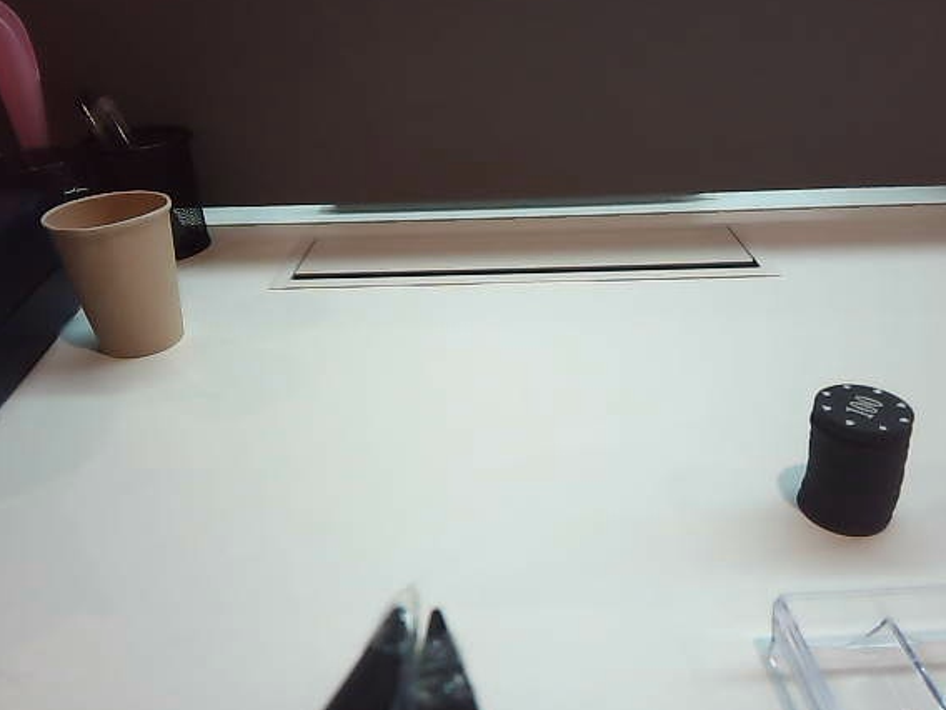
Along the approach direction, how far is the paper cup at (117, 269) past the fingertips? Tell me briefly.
14.1 inches along the approach axis.
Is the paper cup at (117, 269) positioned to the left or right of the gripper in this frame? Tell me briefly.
Left, as far as I can tell.
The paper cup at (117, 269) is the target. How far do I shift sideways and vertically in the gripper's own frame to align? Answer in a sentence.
Move the gripper 8.6 inches to the left and 4.3 inches down.
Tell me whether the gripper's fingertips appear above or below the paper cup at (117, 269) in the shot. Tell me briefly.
In the shot, the gripper's fingertips are below the paper cup at (117, 269).
